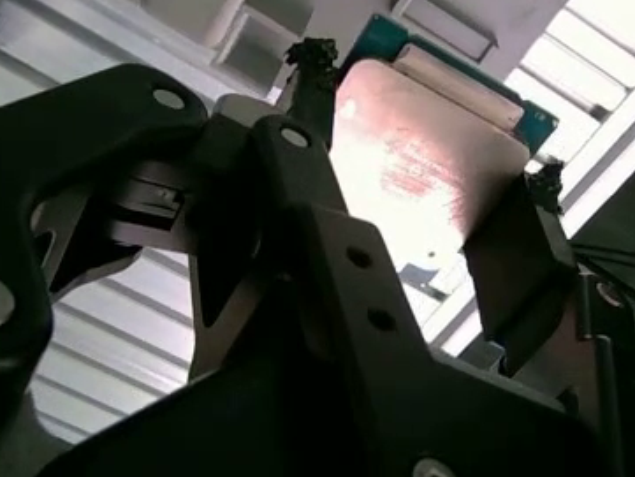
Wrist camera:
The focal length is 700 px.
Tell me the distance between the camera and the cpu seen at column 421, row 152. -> The cpu seen at column 421, row 152 has a depth from the camera of 14.1 cm.
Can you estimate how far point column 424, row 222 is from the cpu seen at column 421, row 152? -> The distance of the cpu seen at column 421, row 152 from point column 424, row 222 is about 1.8 cm.
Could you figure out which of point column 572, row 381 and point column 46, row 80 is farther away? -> Between point column 572, row 381 and point column 46, row 80, the more distant from the lens is point column 46, row 80.
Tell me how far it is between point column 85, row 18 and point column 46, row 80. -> Between point column 85, row 18 and point column 46, row 80, the distance is 4.8 cm.
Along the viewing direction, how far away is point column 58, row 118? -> Point column 58, row 118 appears at a camera distance of 9.2 cm.
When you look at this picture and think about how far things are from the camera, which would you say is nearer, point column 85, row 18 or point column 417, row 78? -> Of point column 85, row 18 and point column 417, row 78, the lower depth value goes to point column 417, row 78.
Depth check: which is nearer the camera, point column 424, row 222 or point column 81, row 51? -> Looking at point column 424, row 222 and point column 81, row 51, what sits nearer the lens is point column 424, row 222.
